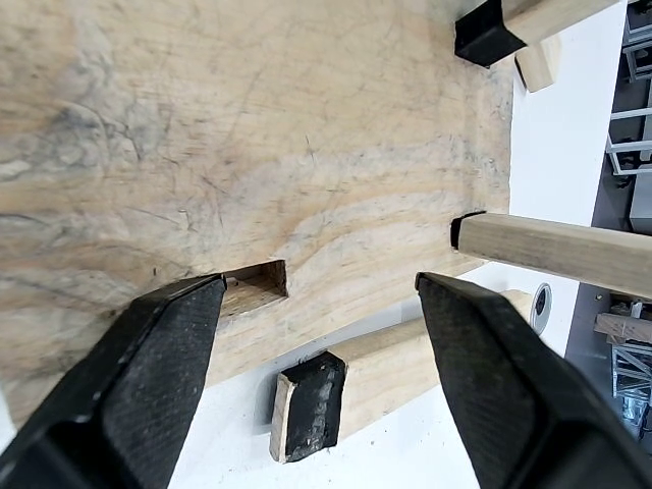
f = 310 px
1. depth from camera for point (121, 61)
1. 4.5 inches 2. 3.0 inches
2. 3.0 inches
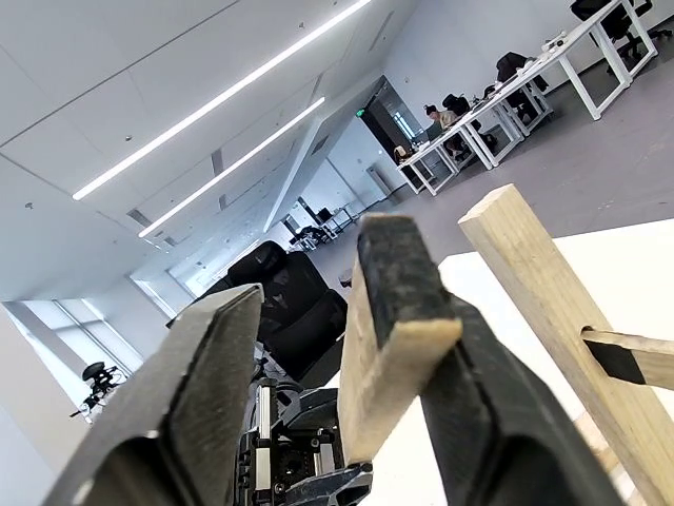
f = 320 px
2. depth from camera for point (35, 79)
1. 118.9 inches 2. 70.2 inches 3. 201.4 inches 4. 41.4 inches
2. 70.2 inches
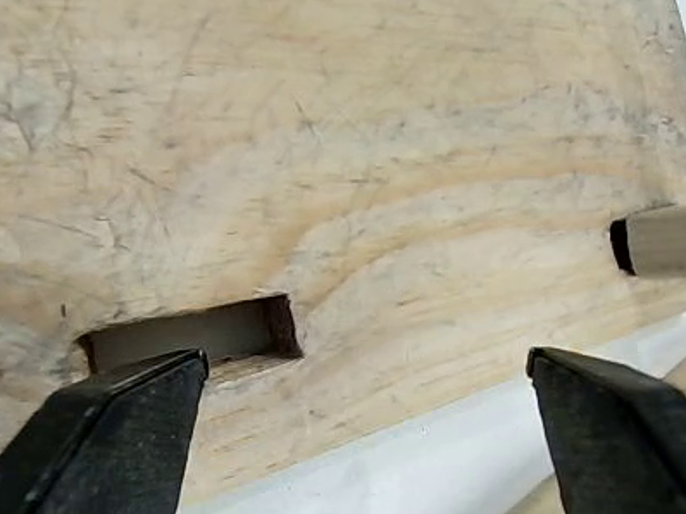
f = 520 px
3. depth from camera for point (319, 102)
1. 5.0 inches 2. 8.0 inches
1. 5.0 inches
